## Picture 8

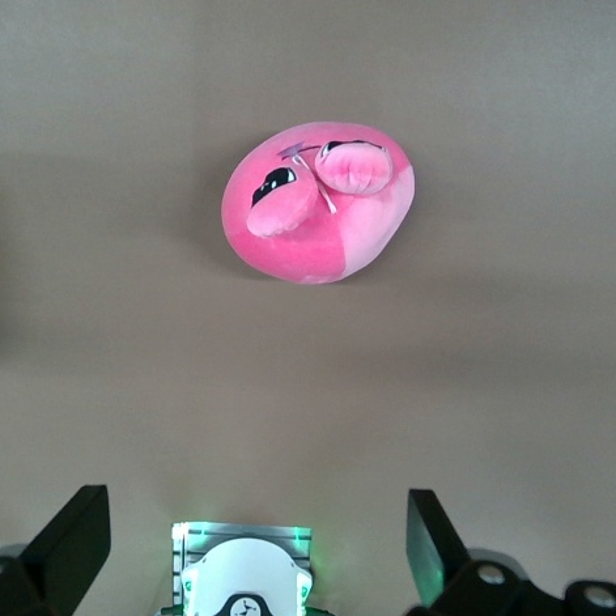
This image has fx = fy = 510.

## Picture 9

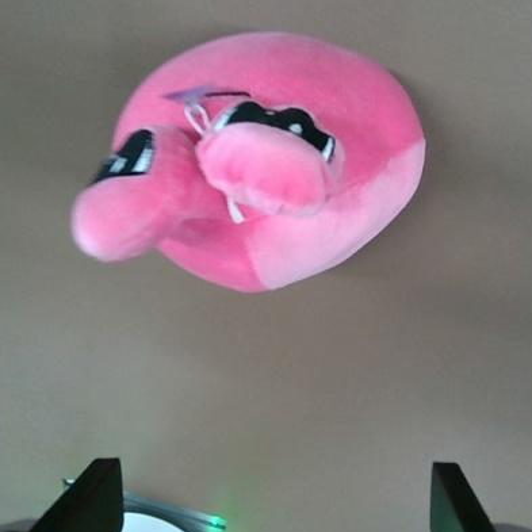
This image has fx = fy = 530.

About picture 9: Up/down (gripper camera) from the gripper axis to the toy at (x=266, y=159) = up
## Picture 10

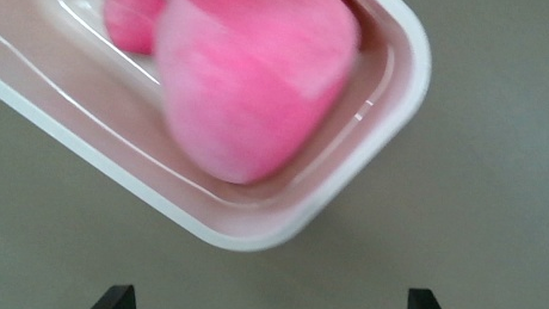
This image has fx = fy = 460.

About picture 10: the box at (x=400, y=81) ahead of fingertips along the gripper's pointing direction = 7.9 in
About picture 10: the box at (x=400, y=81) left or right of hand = right
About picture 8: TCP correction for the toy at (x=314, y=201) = right: 1.0 in, up: 4.6 in
